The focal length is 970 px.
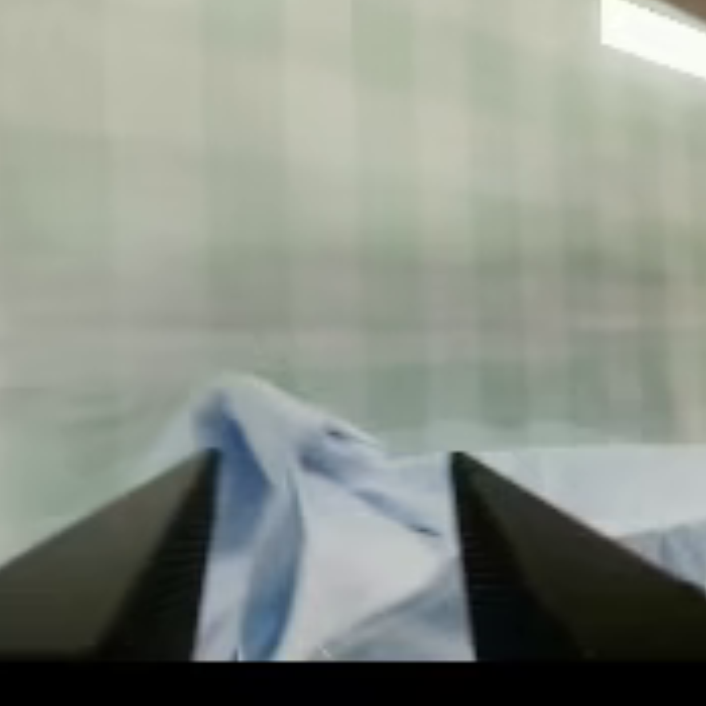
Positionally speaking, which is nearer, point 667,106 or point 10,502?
point 10,502

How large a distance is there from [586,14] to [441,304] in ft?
0.71

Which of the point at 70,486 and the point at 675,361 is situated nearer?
the point at 70,486

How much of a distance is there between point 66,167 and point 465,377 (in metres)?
0.21

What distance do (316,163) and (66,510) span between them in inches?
6.60

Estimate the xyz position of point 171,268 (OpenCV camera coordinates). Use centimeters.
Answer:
(-6.2, -2.9, 33.4)

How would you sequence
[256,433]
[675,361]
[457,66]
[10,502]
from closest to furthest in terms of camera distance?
[10,502] → [256,433] → [457,66] → [675,361]

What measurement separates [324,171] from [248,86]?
4.7 cm

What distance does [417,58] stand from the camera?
1.424 ft

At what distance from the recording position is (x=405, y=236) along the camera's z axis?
16.60 inches

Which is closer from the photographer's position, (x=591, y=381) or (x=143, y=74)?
(x=143, y=74)

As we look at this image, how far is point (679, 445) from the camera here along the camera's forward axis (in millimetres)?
585

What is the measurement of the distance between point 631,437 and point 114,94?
1.164 ft

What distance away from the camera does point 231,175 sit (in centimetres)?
35.5

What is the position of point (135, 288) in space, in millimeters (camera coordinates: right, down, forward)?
(-73, -22, 323)

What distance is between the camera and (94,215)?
314 millimetres

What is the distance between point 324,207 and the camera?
38.8 centimetres

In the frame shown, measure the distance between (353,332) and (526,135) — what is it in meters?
0.17

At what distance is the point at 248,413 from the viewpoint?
0.35 metres

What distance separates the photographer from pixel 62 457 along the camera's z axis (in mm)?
302

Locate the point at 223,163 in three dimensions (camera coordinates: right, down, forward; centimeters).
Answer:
(-4.7, -6.9, 35.2)

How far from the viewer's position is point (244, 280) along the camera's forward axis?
0.36 meters

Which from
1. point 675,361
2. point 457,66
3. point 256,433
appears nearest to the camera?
point 256,433
